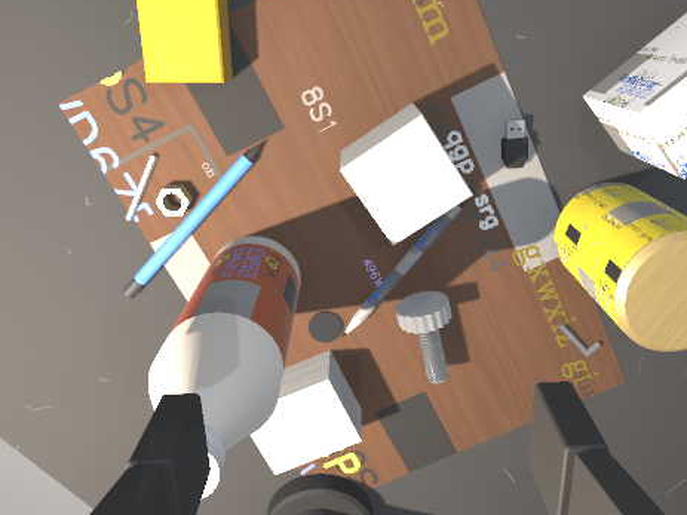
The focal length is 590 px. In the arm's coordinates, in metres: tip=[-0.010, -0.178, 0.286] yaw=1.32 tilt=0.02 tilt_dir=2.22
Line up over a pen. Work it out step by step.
Pen: at (405, 264)
Spot straight below the gripper: (357, 190)
Error right in the picture ≈ 0.033 m
Error up in the picture ≈ -0.068 m
Picture right, in the arm's axes = (cos(yaw), sin(yaw)) = (cos(1.32), sin(1.32)) = (0.248, 0.969)
Picture up, in the arm's axes = (-sin(yaw), cos(yaw)) = (-0.969, 0.248)
Move = error right · picture right + error up · picture up = 0.033 · (0.248, 0.969) + (-0.068) · (-0.969, 0.248) = (0.074, 0.015) m
Goal = tip + move = (-0.010, -0.178) + (0.074, 0.015) = (0.064, -0.163) m
Length of the move = √(0.074² + 0.015²) = 0.076 m
Already lined up (within 0.02 m)? 0.076 ≥ 0.02, so no
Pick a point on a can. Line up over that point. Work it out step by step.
Can: at (650, 266)
Spot straight below the gripper: (357, 190)
Error right in the picture ≈ 0.155 m
Error up in the picture ≈ -0.032 m
Picture right, in the arm's axes = (cos(yaw), sin(yaw)) = (cos(1.32), sin(1.32)) = (0.248, 0.969)
Picture up, in the arm's axes = (-sin(yaw), cos(yaw)) = (-0.969, 0.248)
Move = error right · picture right + error up · picture up = 0.155 · (0.248, 0.969) + (-0.032) · (-0.969, 0.248) = (0.069, 0.142) m
Goal = tip + move = (-0.010, -0.178) + (0.069, 0.142) = (0.059, -0.036) m
Length of the move = √(0.069² + 0.142²) = 0.158 m
Already lined up (within 0.02 m)? 0.158 ≥ 0.02, so no
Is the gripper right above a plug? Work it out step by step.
Plug: at (515, 144)
Spot straight below the gripper: (357, 190)
Error right in the picture ≈ 0.106 m
Error up in the picture ≈ 0.016 m
Picture right, in the arm's axes = (cos(yaw), sin(yaw)) = (cos(1.32), sin(1.32)) = (0.248, 0.969)
Picture up, in the arm's axes = (-sin(yaw), cos(yaw)) = (-0.969, 0.248)
Move = error right · picture right + error up · picture up = 0.106 · (0.248, 0.969) + 0.016 · (-0.969, 0.248) = (0.011, 0.107) m
Goal = tip + move = (-0.010, -0.178) + (0.011, 0.107) = (0.001, -0.071) m
Length of the move = √(0.011² + 0.107²) = 0.108 m
Lined up (within 0.02 m)? 0.108 ≥ 0.02, so no
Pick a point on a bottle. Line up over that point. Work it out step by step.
Bottle: at (232, 343)
Spot straight below the gripper: (357, 190)
Error right in the picture ≈ -0.063 m
Error up in the picture ≈ -0.051 m
Picture right, in the arm's axes = (cos(yaw), sin(yaw)) = (cos(1.32), sin(1.32)) = (0.248, 0.969)
Picture up, in the arm's axes = (-sin(yaw), cos(yaw)) = (-0.969, 0.248)
Move = error right · picture right + error up · picture up = -0.063 · (0.248, 0.969) + (-0.051) · (-0.969, 0.248) = (0.034, -0.074) m
Goal = tip + move = (-0.010, -0.178) + (0.034, -0.074) = (0.024, -0.252) m
Length of the move = √(0.034² + (-0.074)²) = 0.081 m
Already lined up (within 0.02 m)? 0.081 ≥ 0.02, so no
